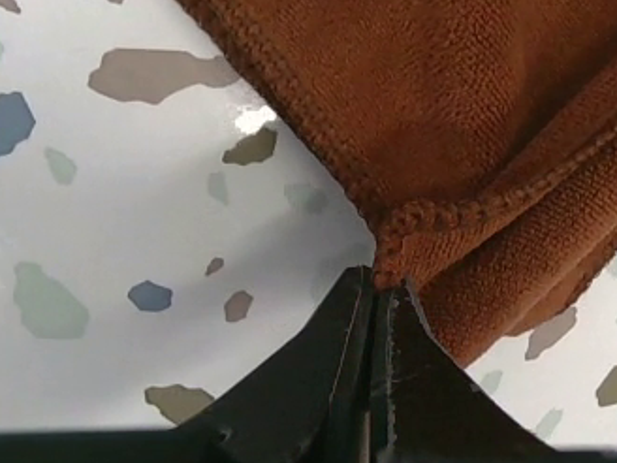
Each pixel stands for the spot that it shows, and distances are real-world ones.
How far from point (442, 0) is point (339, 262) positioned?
0.070 meters

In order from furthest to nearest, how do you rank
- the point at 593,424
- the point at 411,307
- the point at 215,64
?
the point at 593,424 → the point at 215,64 → the point at 411,307

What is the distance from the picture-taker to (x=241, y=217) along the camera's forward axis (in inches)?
7.04

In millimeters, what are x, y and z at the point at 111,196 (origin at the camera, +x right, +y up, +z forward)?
(-43, 8, 170)

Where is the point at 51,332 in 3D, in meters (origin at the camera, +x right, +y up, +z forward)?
(-0.057, -0.022, 0.176)

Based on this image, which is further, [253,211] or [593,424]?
[593,424]

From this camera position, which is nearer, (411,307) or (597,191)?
(411,307)

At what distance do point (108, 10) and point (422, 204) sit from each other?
80 mm

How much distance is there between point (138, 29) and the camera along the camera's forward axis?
0.159 metres

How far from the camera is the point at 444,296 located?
17.1 cm

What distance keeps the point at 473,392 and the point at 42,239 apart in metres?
0.114

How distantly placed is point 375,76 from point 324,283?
0.055m

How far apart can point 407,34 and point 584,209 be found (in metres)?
0.060

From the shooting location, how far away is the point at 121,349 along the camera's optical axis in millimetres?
182

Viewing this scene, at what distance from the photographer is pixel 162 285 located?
0.589ft

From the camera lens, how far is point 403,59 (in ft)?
0.558

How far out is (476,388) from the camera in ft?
0.288

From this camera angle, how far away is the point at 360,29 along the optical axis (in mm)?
166

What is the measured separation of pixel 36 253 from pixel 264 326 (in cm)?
5.5

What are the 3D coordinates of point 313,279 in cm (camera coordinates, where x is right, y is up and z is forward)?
(0.2, -1.2, 18.9)

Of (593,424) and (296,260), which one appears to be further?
(593,424)

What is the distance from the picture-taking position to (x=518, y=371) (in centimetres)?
21.7

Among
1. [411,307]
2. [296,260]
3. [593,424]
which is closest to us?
[411,307]
